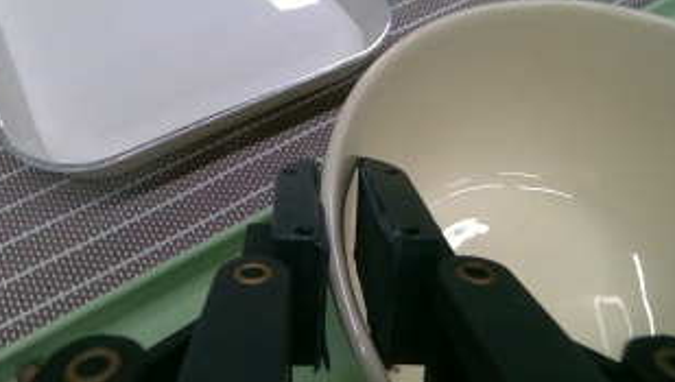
depth reading for pixel (614, 239) (metres) = 0.139
the cream bowl at (571, 197) depth (metres) = 0.145
depth at pixel (446, 204) (metres) = 0.146
the white square plate at (164, 31) z distance from camera (metres) = 0.189
farther from camera (pixel (630, 321) vs pixel (372, 180)) = pixel (630, 321)
camera depth of pixel (501, 217) (metres) = 0.146
